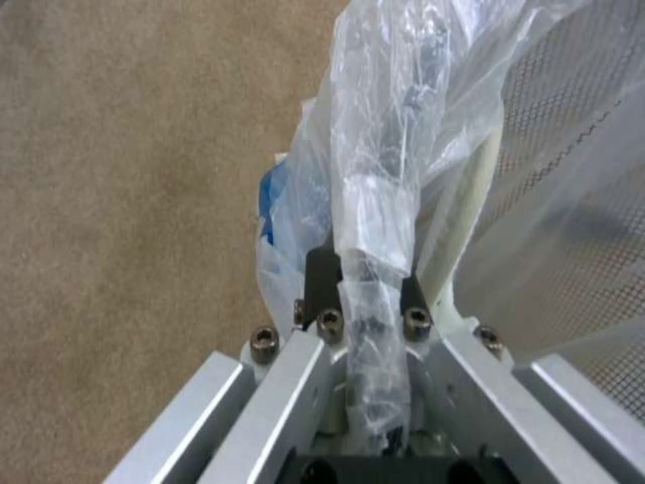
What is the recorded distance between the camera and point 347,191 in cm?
11.3

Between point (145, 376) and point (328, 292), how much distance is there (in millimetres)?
328

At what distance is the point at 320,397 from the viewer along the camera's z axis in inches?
3.51

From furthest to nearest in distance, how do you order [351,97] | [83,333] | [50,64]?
[50,64] > [83,333] > [351,97]

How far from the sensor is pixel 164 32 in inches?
18.84

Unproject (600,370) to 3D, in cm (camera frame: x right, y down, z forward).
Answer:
(16.9, 5.7, 19.6)

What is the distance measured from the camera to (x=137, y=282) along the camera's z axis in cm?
37.8

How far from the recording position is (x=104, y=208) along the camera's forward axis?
1.284 feet

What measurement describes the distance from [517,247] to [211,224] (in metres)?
0.34

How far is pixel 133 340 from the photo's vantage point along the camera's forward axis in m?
0.36

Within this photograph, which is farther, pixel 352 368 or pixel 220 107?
pixel 220 107

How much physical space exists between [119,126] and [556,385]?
1.614ft

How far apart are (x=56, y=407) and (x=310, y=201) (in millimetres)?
345

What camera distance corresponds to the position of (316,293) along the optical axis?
110mm

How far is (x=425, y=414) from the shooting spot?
0.10 m

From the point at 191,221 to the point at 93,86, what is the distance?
0.20m

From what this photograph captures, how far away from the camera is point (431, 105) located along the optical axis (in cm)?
11.6

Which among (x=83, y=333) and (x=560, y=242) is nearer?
(x=560, y=242)

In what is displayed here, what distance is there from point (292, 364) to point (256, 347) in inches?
0.67

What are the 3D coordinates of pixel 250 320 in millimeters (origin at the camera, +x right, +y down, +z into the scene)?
(-86, 69, 396)

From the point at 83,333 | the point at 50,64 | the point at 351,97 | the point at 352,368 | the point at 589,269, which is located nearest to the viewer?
the point at 352,368

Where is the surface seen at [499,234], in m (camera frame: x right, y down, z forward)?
(0.127, -0.005, 0.234)

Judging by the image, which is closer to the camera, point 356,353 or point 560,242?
point 356,353
